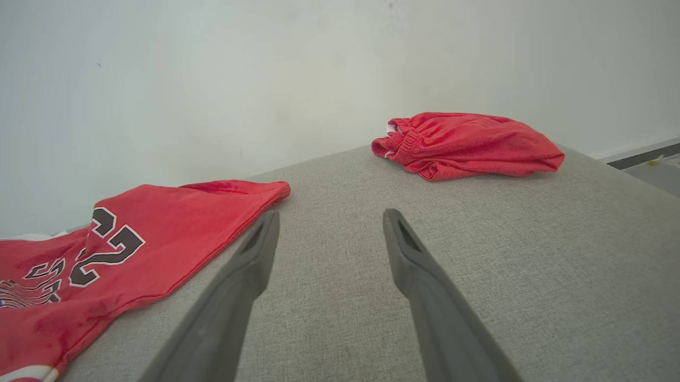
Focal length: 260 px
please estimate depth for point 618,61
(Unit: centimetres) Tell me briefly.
Approximately 55.9 cm.

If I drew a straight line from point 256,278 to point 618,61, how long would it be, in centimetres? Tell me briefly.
Approximately 89.9 cm.

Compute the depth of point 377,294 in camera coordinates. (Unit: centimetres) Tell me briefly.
Depth: 19.3 cm.

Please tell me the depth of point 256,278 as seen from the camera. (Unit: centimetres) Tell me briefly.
8.4 cm, roughly.

